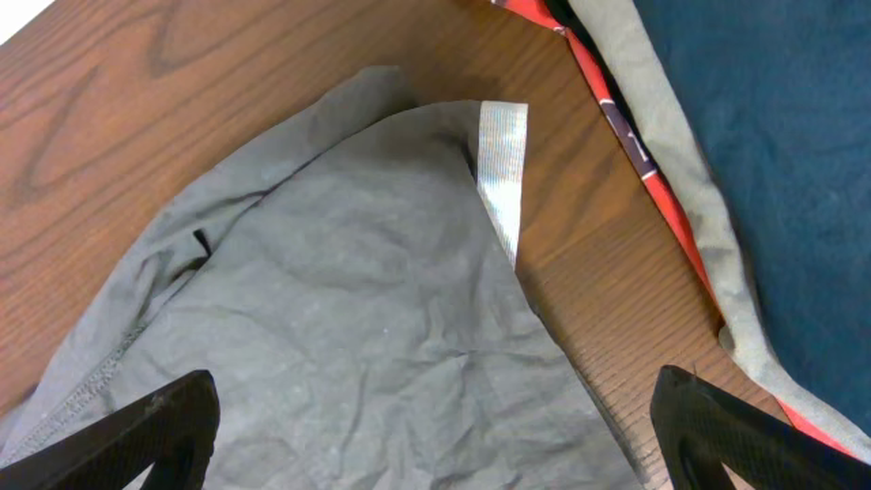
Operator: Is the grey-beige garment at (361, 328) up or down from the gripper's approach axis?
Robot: down
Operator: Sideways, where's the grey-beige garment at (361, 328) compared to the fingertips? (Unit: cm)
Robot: left by 4
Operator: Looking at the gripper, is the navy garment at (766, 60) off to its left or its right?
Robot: right
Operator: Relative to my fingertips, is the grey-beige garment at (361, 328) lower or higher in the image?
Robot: higher
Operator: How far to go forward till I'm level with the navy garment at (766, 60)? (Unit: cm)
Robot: 13
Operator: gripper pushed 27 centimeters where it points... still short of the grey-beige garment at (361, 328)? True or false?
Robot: false
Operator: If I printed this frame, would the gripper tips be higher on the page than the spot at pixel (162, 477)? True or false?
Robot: true
